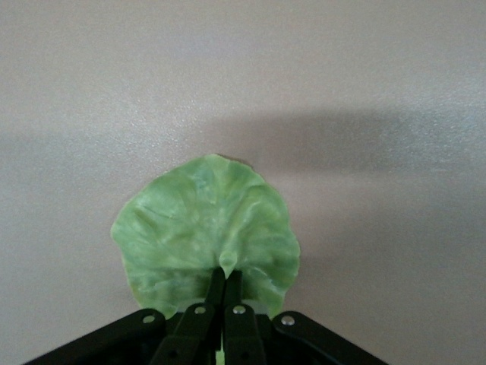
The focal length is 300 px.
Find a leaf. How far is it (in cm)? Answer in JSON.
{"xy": [209, 214], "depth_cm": 15.1}
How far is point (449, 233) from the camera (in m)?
0.15
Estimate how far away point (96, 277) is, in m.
0.17
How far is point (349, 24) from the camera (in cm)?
14.2
